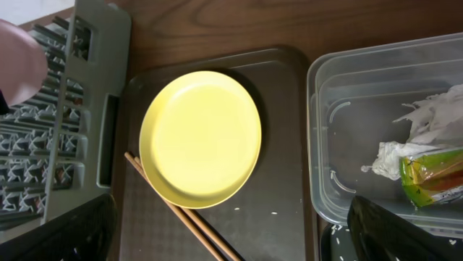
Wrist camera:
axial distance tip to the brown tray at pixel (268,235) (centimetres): 12.9
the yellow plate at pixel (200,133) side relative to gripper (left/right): left
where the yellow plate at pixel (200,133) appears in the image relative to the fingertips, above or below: above
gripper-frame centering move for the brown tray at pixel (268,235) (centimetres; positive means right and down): 4.5, 15.9
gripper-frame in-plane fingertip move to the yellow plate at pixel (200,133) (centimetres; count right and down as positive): -4.3, 7.3
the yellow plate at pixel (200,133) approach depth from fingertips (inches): 9.0
